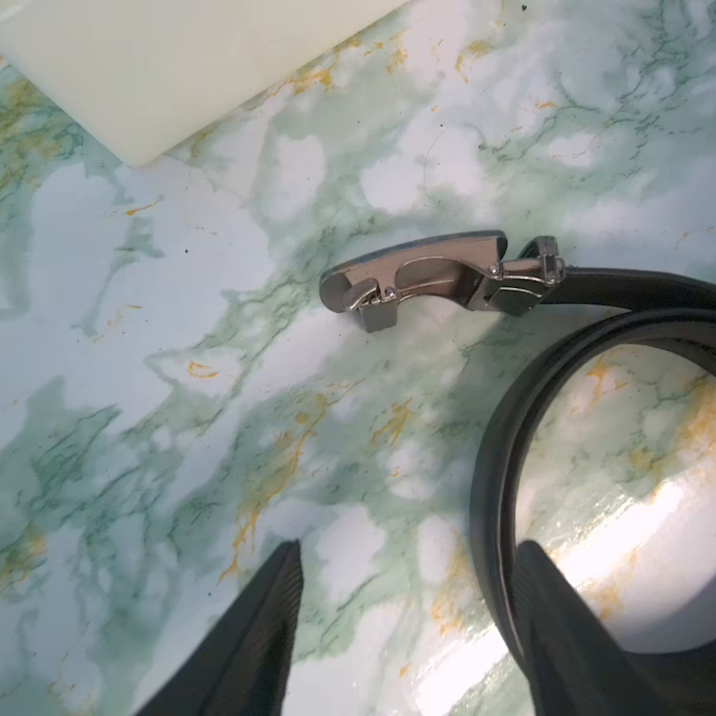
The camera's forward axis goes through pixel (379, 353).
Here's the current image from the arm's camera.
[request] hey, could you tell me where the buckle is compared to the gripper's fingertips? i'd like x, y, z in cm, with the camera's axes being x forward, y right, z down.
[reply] 5.3, 2.1, -7.5
